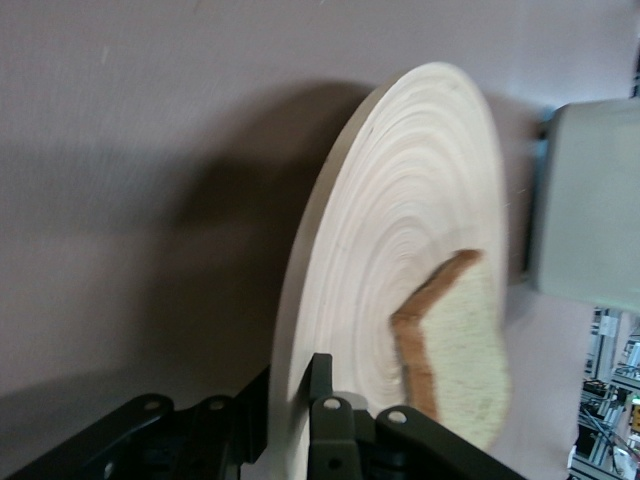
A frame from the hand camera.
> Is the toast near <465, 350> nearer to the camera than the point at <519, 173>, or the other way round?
the toast near <465, 350>
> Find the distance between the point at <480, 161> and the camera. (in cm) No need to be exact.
31 cm
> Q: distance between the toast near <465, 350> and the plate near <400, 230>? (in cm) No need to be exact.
13 cm
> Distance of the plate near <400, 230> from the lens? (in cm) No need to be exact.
25 cm
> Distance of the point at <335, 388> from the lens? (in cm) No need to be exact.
21 cm
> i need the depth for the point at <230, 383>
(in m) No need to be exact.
0.19 m
